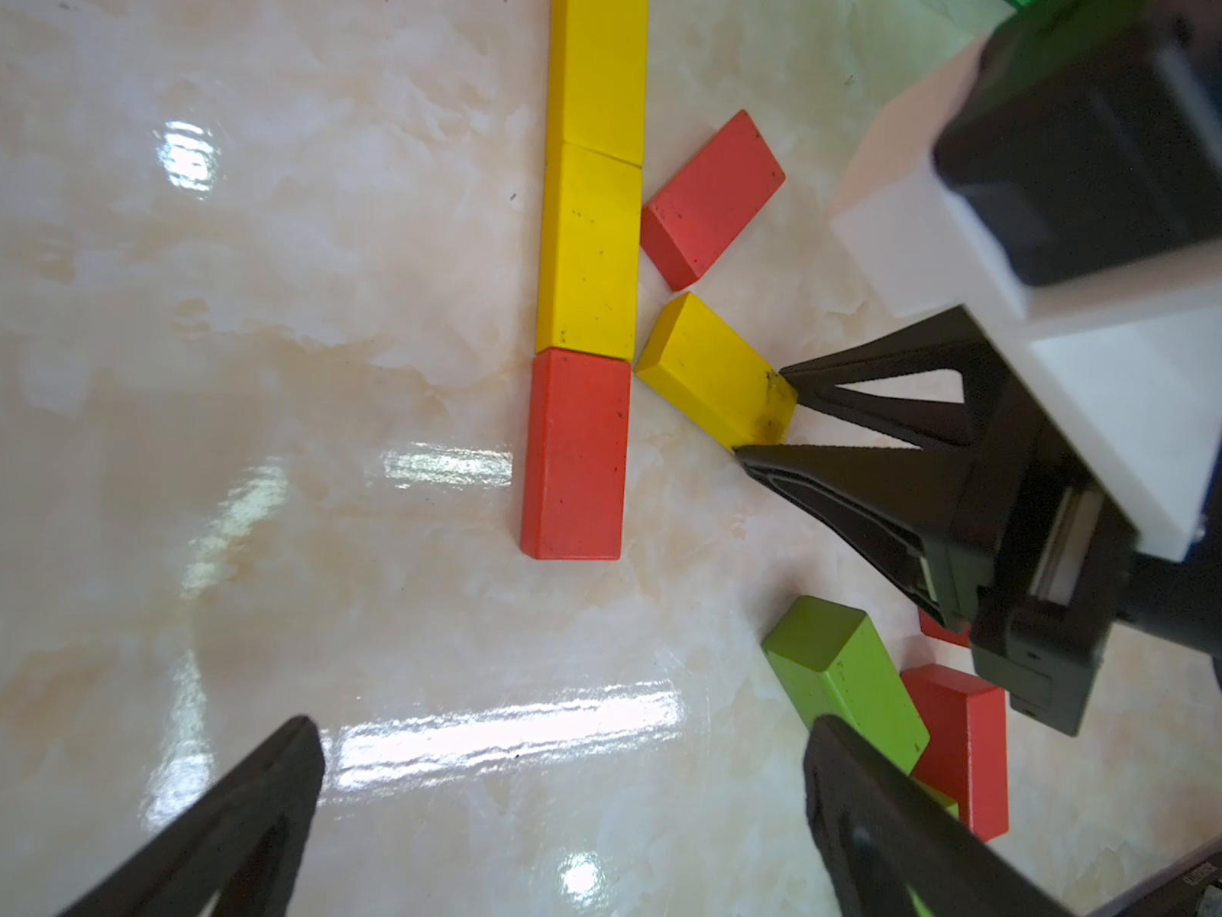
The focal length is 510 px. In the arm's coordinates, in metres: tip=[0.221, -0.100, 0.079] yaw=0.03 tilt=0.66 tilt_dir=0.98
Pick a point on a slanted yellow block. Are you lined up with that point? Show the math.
Slanted yellow block: pixel (702, 367)
Where the gripper would land, going straight down: (478, 637)
Offset right in the picture ≈ 0.073 m
Offset up in the picture ≈ 0.080 m
Picture right, in the arm's axes = (cos(yaw), sin(yaw)) = (cos(0.03), sin(0.03)) = (1.000, 0.030)
Picture up, in the arm's axes = (-sin(yaw), cos(yaw)) = (-0.030, 1.000)
Move = offset right × picture right + offset up × picture up = 0.073 × (1.000, 0.030) + 0.080 × (-0.030, 1.000) = (0.071, 0.082) m
New position = tip + move = (0.221, -0.100) + (0.071, 0.082) = (0.292, -0.018) m
Distance to move = √(0.071² + 0.082²) = 0.108 m
Lined up (within 0.02 m)? 0.108 ≥ 0.02, so no
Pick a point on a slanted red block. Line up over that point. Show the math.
Slanted red block: pixel (961, 766)
Where the gripper would land, going straight down: (478, 637)
Offset right in the picture ≈ 0.193 m
Offset up in the picture ≈ -0.065 m
Picture right, in the arm's axes = (cos(yaw), sin(yaw)) = (cos(0.03), sin(0.03)) = (1.000, 0.030)
Picture up, in the arm's axes = (-sin(yaw), cos(yaw)) = (-0.030, 1.000)
Move = offset right × picture right + offset up × picture up = 0.193 × (1.000, 0.030) + (-0.065) × (-0.030, 1.000) = (0.195, -0.059) m
New position = tip + move = (0.221, -0.100) + (0.195, -0.059) = (0.416, -0.159) m
Distance to move = √(0.195² + (-0.059)²) = 0.204 m
Lined up to begin with (within 0.02 m)? 0.204 ≥ 0.02, so no
